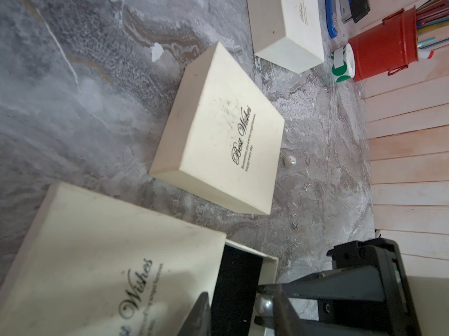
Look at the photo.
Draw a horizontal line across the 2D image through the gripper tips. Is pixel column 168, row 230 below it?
No.

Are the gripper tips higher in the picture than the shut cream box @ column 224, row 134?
No.

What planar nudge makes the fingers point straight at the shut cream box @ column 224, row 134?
About 10 mm left and 59 mm up.

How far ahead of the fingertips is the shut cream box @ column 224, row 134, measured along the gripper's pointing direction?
Looks like 56 mm.

